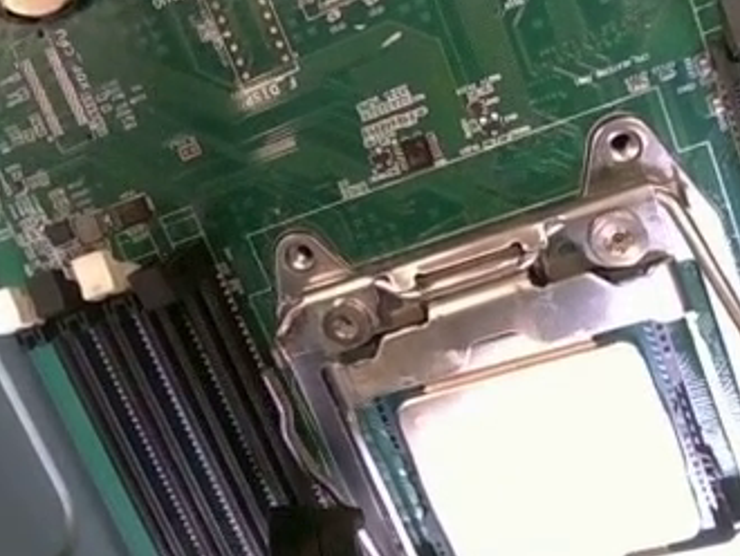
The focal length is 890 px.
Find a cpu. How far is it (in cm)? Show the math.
Pixel: (550, 465)
Opposite edges: (435, 516), (673, 429)
Span in pixels = sqrt((673 - 435)^2 + (516 - 429)^2) = 253 px
Actual span: about 4.3 cm
Depth = focal length * actual span / span in pixels = 890 * 4.3 / 253 = 15.1 cm
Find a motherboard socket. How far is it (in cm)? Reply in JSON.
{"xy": [483, 283], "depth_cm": 14.6}
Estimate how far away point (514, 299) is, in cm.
14.4
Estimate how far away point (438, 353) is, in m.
0.15
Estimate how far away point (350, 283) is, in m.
0.15
